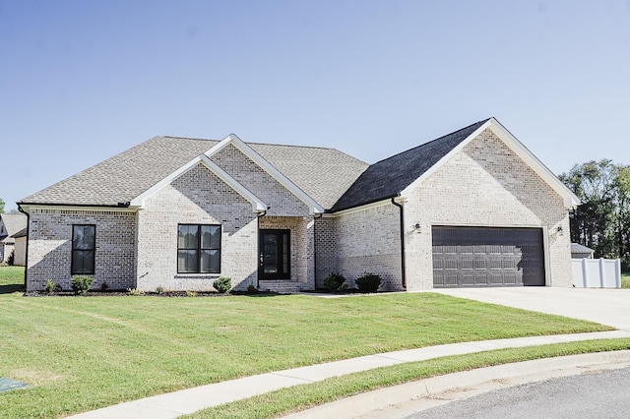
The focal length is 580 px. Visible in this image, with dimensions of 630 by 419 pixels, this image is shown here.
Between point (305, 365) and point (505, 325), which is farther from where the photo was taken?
point (505, 325)

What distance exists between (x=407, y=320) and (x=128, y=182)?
14.1m

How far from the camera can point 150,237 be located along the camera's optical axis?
20641mm

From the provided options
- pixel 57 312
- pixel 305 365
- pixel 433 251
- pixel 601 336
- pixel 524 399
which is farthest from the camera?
pixel 433 251

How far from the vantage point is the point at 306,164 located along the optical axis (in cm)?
2955

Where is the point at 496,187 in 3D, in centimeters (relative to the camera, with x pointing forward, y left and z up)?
(2288, -713, 87)

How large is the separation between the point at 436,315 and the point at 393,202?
734 cm

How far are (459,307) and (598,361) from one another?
19.5 feet

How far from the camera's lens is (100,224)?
21859 millimetres

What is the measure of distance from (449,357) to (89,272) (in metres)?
15.9

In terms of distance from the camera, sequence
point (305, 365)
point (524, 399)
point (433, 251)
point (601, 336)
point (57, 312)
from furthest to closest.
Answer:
point (433, 251)
point (57, 312)
point (601, 336)
point (305, 365)
point (524, 399)

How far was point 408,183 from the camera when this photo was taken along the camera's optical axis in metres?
21.6

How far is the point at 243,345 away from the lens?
10.5m

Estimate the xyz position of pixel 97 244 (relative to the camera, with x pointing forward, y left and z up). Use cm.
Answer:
(2173, 810, -130)

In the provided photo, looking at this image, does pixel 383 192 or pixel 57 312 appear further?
pixel 383 192

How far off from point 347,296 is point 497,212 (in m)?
7.39

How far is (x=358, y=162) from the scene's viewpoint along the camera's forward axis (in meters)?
31.1

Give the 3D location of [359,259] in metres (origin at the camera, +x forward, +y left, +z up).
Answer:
(23.95, -1.84, -2.04)

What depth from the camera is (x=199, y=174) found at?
21.6 metres

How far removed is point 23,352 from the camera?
31.1 ft

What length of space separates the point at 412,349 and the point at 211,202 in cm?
1263

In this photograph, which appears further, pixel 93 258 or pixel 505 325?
pixel 93 258

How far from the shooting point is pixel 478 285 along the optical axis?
2211 centimetres
